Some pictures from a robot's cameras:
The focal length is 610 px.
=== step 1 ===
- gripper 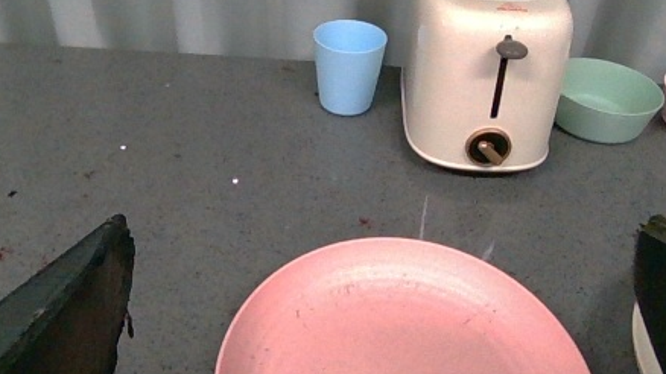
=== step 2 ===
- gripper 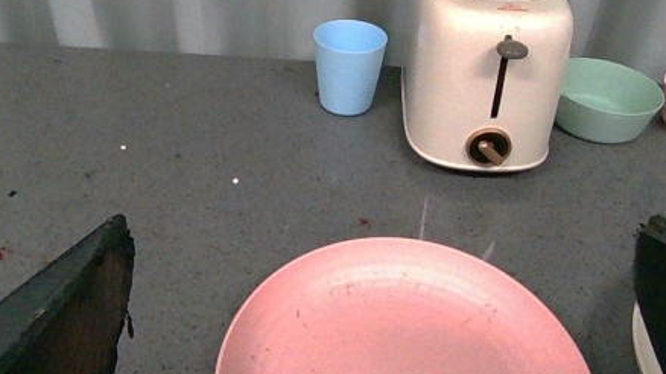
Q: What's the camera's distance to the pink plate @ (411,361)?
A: 15.7 in
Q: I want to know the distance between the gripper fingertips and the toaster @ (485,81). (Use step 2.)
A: 17.0 in
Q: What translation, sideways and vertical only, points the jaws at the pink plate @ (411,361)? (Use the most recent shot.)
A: 1.9 in to the right / 10.8 in down
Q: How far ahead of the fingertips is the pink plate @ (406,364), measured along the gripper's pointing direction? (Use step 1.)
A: 7.3 in
